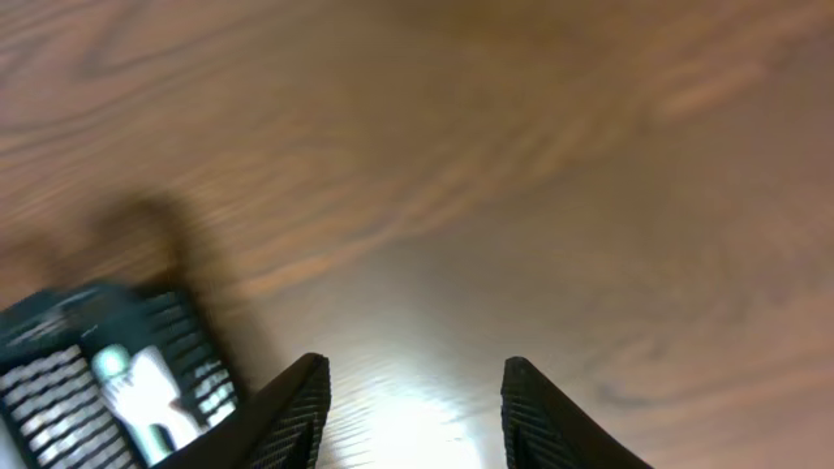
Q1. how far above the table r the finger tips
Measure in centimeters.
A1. 26.2

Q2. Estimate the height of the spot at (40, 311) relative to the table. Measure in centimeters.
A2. 9.1

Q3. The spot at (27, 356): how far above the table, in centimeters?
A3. 5.3

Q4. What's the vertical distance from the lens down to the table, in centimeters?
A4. 35.5

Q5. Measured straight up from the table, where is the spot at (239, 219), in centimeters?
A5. 0.0

